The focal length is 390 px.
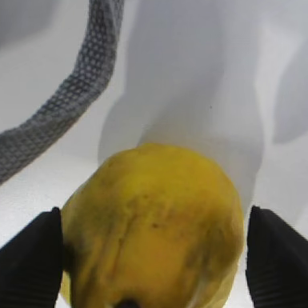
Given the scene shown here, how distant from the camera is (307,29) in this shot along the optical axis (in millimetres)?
144

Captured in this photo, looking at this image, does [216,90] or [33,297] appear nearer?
[33,297]

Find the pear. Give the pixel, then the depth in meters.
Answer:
(154, 249), 0.105 meters

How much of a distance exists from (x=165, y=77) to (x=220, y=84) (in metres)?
0.024

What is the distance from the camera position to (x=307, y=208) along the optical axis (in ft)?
0.520

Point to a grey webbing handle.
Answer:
(19,154)

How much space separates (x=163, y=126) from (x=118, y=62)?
0.034 metres

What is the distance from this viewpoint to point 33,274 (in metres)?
0.095

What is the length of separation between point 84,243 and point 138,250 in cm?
1.7

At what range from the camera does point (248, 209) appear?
166 millimetres

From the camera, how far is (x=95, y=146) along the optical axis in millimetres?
183

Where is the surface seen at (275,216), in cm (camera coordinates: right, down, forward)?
(3.4, 1.8, 11.1)

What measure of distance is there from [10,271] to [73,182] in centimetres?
10.8

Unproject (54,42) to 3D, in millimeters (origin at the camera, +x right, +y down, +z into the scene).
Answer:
(-45, -51, 180)

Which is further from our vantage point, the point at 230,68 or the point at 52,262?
the point at 230,68

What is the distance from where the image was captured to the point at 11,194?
0.205 metres

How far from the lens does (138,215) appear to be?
11.1cm

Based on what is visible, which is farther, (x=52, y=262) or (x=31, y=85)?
(x=31, y=85)

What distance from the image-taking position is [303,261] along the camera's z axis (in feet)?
0.286
